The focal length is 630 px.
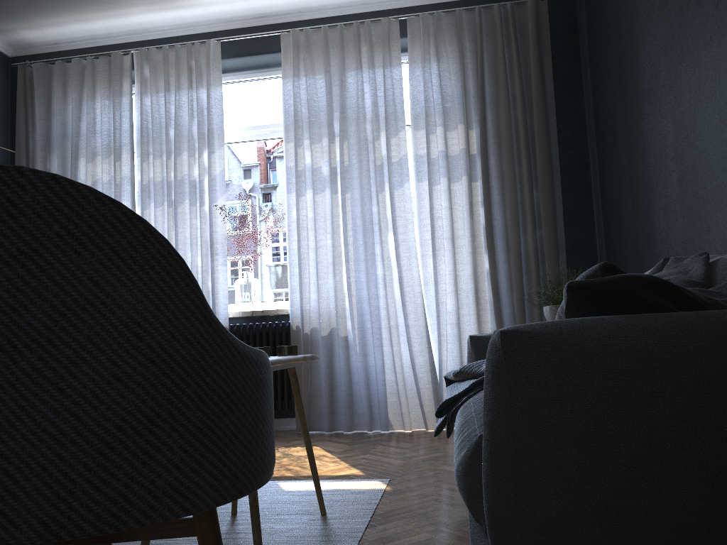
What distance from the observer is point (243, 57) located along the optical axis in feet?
15.3

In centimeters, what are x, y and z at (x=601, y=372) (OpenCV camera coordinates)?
(31, 12, 81)

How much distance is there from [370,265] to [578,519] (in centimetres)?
335

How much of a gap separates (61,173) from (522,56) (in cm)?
337

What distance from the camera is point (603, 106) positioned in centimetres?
379

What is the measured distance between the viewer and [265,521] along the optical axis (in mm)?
2087

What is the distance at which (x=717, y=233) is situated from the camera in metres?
2.26

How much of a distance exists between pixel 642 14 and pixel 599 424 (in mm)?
2755

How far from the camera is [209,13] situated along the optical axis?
4550mm

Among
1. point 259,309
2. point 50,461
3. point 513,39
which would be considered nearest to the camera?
point 50,461

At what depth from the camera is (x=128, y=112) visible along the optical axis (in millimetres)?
4595

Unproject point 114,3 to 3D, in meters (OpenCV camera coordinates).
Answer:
(-1.73, -1.94, 4.37)

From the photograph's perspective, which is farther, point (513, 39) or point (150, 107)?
point (150, 107)

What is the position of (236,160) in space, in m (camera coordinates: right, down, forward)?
(-0.98, -0.94, 4.82)

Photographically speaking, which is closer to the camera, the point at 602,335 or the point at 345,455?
the point at 602,335

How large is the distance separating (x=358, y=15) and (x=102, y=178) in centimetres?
219

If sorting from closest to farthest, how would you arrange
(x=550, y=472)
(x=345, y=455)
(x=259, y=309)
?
(x=550, y=472) < (x=345, y=455) < (x=259, y=309)

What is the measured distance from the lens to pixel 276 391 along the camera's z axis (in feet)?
14.2

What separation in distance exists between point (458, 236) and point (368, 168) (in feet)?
2.47

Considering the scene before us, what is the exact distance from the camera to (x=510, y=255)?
13.3 feet

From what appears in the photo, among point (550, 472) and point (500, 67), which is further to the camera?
point (500, 67)

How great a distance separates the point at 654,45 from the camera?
2.81m

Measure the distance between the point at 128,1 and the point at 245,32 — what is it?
2.67ft
